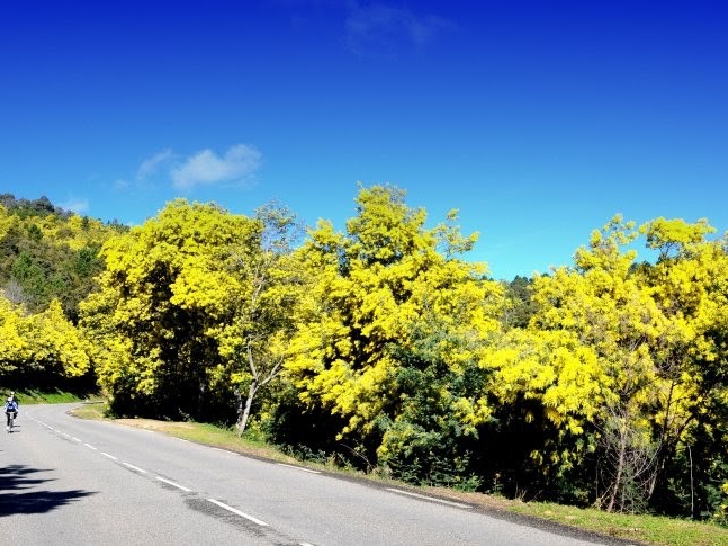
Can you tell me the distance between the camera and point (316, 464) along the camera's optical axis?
65.8 feet

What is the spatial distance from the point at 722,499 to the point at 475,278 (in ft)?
35.1

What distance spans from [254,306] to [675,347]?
67.8ft

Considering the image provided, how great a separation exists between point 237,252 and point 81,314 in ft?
70.6

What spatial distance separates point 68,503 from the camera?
10350 mm

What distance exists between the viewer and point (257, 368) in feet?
104

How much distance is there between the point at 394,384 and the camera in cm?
1746

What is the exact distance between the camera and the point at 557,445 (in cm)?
1404

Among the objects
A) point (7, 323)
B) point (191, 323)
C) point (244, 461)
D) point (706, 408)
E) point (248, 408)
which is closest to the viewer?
point (706, 408)

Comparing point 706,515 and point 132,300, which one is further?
point 132,300

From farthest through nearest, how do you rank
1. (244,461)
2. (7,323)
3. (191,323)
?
(7,323), (191,323), (244,461)

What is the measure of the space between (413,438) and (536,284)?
12299mm

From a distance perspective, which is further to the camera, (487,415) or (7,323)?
(7,323)

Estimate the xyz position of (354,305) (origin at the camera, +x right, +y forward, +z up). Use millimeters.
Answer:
(-328, 21654, -1168)

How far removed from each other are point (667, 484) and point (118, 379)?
32747mm

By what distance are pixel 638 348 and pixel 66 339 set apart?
241ft

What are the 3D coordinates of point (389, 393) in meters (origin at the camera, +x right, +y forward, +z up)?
(0.77, 18.11, -3.61)

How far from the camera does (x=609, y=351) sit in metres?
13.8

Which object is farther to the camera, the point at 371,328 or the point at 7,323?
the point at 7,323

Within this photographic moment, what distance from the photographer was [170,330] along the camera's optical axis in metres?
36.2

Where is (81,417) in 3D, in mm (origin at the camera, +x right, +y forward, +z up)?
(-19503, 41262, -9936)

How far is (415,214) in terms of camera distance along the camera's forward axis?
75.6 ft

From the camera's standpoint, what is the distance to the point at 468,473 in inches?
626
